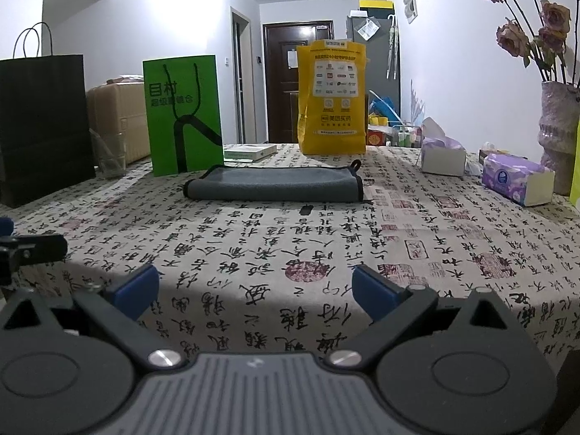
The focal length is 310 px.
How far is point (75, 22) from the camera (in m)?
3.078
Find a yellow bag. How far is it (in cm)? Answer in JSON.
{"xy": [332, 68], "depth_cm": 71.3}
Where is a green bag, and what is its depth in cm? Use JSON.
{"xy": [180, 86], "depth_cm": 64.7}
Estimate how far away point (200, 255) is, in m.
0.332
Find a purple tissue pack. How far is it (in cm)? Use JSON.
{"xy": [521, 179], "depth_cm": 38.6}
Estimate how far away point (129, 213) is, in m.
0.463
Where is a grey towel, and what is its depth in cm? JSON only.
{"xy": [337, 185], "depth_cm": 46.3}
